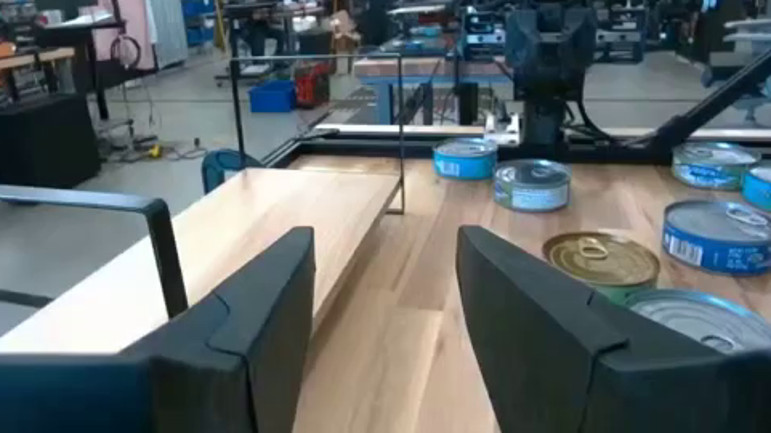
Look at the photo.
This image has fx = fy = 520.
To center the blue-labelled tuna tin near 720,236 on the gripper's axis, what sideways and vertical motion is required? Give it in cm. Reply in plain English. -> Aligning the claw with the blue-labelled tuna tin near 720,236 in the tool frame takes 29.9 centimeters right and 14.7 centimeters down.
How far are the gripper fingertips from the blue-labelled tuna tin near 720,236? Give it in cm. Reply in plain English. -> The fingertips are 43.7 centimeters from the blue-labelled tuna tin near 720,236.
